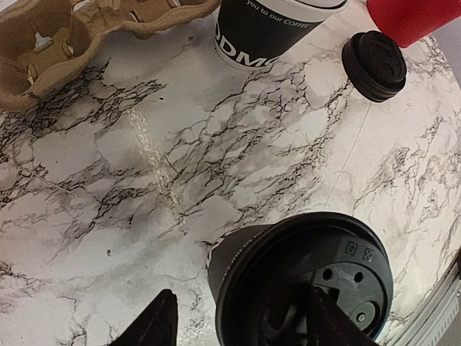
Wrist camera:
Moving forward 0.1 m, would the gripper's fingertips stop short of the black lid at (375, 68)?
=> Yes
Horizontally in the photo, is the path from the brown cardboard cup carrier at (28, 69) to the black lid to the right or to the left?
=> Right
If the robot moves its gripper to the left, does the gripper head toward the red cup?
=> No
If the red cup stays put, does the brown cardboard cup carrier need a nudge closer to the camera or farther from the camera to meet it?
=> Farther
